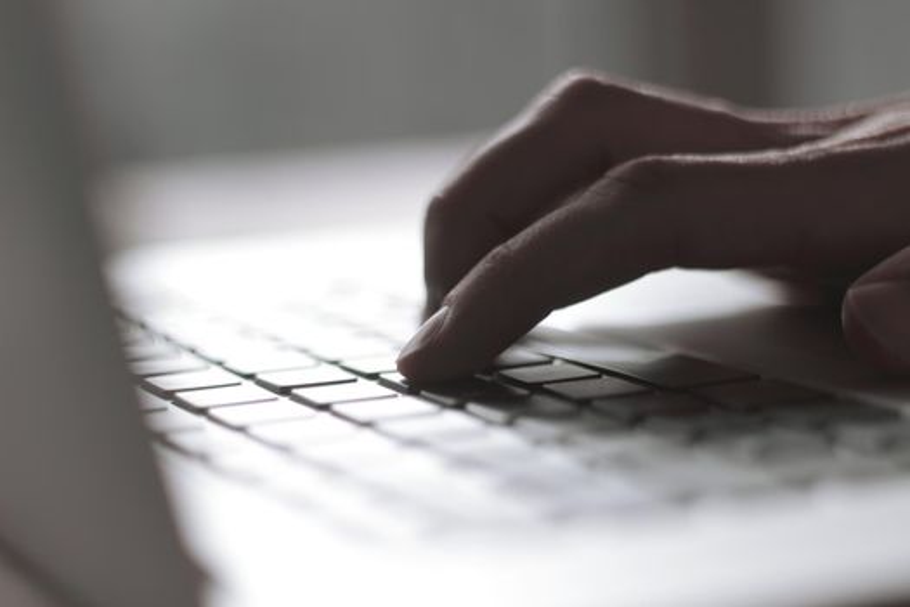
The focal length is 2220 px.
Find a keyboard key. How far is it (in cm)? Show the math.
Pixel: (675, 370)
Opposite edges: (591, 365), (753, 377)
Size in pixels = √((753 - 591)² + (377 - 365)²) = 162 px
Physical size ≈ 2.8 cm
Distance from the camera = focal length × physical size / size in pixels = 2220 × 2.8 / 162 = 38.4 cm
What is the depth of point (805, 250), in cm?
43.1
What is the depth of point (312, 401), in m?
0.37
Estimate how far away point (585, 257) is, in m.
0.41
